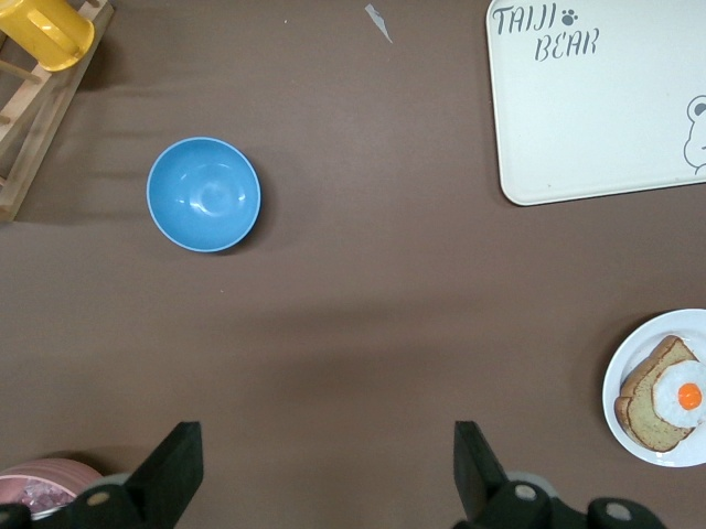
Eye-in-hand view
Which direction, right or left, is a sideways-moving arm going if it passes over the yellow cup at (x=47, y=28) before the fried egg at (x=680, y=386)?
right
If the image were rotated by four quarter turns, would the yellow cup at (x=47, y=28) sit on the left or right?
left
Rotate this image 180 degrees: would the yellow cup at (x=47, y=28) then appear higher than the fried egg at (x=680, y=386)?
no
